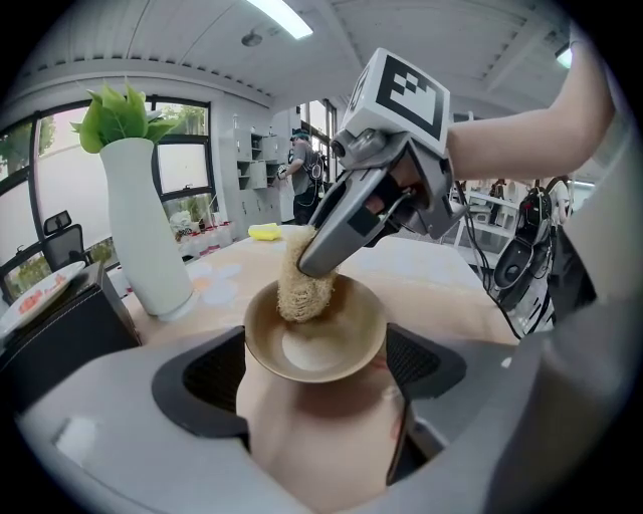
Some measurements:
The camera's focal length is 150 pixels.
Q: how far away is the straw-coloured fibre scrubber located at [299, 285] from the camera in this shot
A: The depth is 0.14 m.
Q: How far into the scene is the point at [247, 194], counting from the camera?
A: I'd say 2.15 m.
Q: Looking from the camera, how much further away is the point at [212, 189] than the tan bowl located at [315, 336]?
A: 2.06 m more distance.
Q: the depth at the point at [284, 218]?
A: Its depth is about 3.11 m.
